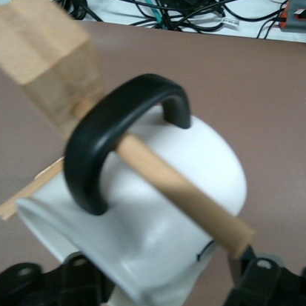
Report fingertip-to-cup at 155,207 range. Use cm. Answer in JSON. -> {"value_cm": 6.4}
